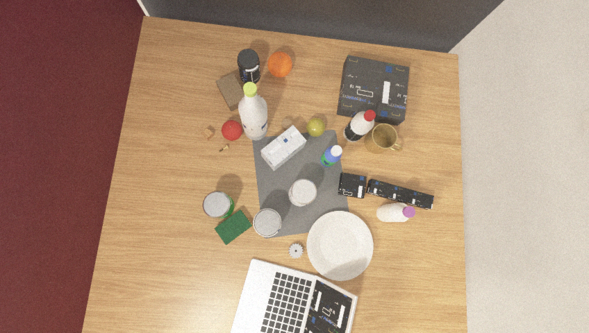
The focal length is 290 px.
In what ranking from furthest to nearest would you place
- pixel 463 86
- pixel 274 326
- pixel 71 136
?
pixel 463 86 > pixel 274 326 > pixel 71 136

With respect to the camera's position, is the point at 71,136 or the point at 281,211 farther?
the point at 281,211

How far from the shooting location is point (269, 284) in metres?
0.85

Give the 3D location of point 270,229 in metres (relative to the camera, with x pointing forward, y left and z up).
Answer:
(0.778, 0.064, -0.171)

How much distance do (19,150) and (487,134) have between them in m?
2.16

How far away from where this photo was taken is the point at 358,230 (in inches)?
35.61

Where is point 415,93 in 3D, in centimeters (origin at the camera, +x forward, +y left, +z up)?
(101.9, -42.5, 25.8)

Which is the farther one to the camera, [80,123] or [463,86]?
[463,86]

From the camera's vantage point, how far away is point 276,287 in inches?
33.49

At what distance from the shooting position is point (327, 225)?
0.90 metres

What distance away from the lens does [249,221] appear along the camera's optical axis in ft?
2.86

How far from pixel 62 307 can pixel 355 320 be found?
0.78 m

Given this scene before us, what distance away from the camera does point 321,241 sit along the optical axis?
0.89 m

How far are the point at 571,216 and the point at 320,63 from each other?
6.226 feet

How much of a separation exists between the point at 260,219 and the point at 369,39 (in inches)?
31.62

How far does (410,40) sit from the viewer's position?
3.590 feet

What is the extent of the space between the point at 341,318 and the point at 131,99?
896 mm

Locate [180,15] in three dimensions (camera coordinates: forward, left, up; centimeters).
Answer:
(105.4, 41.6, 55.0)

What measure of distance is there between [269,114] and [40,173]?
1.970ft

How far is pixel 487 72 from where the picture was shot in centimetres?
190.1

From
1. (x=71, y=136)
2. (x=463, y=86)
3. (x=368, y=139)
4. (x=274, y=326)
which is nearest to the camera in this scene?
(x=71, y=136)

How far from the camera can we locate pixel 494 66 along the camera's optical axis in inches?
75.30
